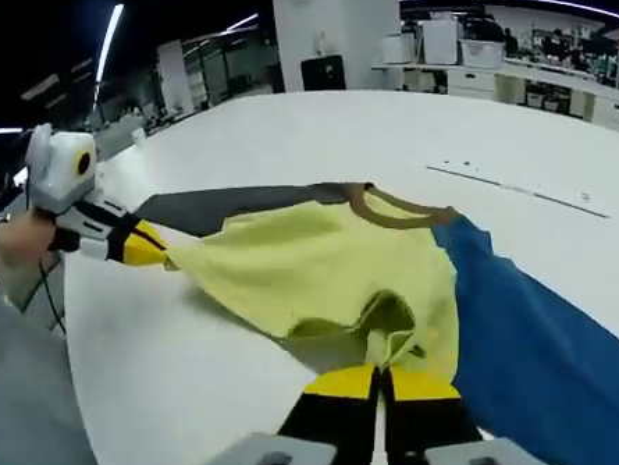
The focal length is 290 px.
The camera sees the spot at pixel (169, 286) at a depth of 0.320 meters.
The spot at pixel (355, 52) appears at a camera distance of 2.381 meters.
Between the spot at pixel (355, 52) and the spot at pixel (191, 440), the distance is 2.920 meters.
The distance from the camera to the spot at pixel (185, 162) is 0.739 meters.
Relative to the camera, the spot at pixel (601, 319) sits at a depth of 0.144 meters.
Going straight from the spot at pixel (169, 286) to the spot at pixel (185, 162) covers 0.517 meters.
